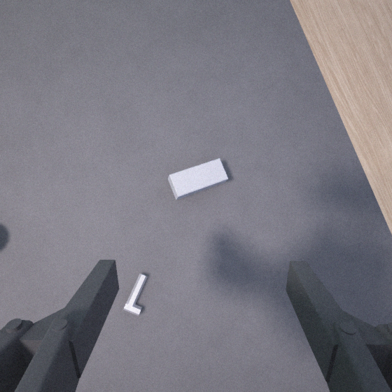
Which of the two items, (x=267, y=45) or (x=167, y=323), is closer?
(x=167, y=323)

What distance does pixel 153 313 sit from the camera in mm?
247

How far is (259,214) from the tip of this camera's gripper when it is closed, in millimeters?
178

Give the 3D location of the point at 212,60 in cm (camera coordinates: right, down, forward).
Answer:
(2.0, -16.5, 32.2)

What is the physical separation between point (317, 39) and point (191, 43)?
144.2 centimetres

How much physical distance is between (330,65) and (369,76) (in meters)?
0.245

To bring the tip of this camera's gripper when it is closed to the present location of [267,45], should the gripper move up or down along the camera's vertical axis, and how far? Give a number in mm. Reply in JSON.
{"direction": "up", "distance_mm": 234}

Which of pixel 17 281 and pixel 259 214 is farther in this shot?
pixel 259 214

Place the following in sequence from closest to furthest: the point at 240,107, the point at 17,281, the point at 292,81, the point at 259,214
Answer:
the point at 17,281, the point at 259,214, the point at 240,107, the point at 292,81

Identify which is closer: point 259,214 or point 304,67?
point 259,214

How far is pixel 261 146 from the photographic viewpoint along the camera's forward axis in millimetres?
309

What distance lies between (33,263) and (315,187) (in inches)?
11.94

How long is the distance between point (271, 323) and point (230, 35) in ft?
1.116

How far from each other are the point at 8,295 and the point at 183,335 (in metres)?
0.156

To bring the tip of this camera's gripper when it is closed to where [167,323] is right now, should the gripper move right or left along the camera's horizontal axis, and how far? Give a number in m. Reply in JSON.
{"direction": "left", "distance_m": 0.029}

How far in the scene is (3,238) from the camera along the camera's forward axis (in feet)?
0.772

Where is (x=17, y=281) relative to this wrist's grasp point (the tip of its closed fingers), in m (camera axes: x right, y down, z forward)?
(-0.158, 0.036, 0.104)

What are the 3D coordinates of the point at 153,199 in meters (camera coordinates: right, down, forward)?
(-0.043, 0.004, 0.270)

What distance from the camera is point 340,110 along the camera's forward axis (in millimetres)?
1349

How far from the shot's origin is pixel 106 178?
265 mm

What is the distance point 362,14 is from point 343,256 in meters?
1.849

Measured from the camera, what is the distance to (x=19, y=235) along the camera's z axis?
23.8cm

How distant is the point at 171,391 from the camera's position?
23.6 centimetres

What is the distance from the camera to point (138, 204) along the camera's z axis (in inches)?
10.47

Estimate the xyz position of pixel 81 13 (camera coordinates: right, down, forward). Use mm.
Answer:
(-130, -207, 300)

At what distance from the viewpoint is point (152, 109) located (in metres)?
0.292

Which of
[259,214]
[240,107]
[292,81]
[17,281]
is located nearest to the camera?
[17,281]
